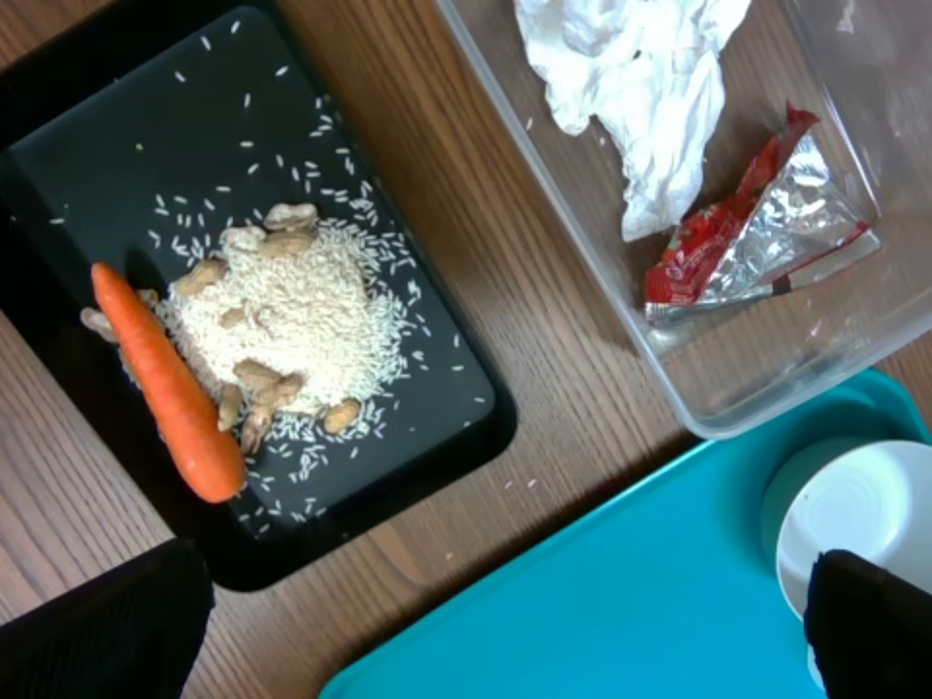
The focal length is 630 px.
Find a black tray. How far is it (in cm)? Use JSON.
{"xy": [109, 125], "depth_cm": 31.5}
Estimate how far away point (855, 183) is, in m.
0.348
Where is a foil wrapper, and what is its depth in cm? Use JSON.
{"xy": [765, 243], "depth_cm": 31.2}
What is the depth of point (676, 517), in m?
0.379
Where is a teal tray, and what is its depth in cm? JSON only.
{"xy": [635, 610], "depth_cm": 39.0}
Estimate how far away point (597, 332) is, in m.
0.358
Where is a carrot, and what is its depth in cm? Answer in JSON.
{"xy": [204, 449], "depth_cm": 32.4}
